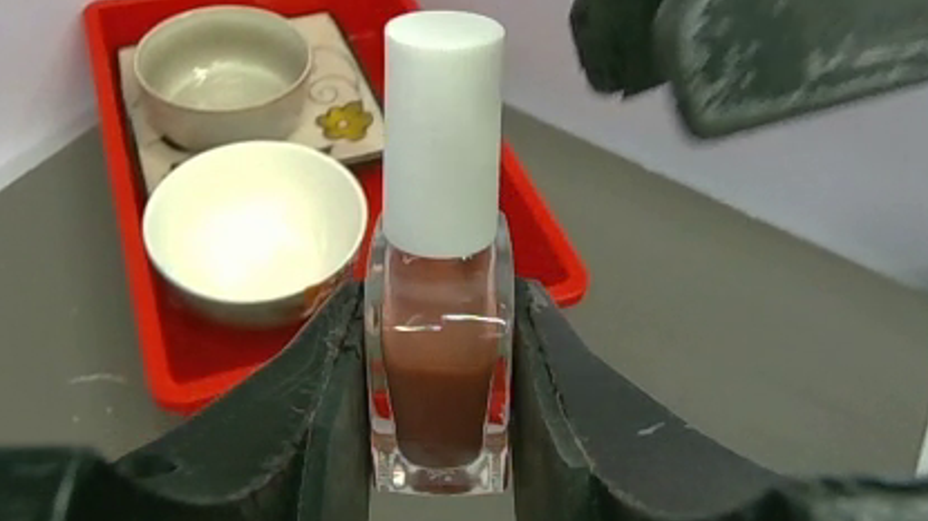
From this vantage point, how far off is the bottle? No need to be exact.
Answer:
5 in
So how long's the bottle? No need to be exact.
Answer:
3 in
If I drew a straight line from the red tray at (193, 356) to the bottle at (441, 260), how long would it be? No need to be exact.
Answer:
21 in
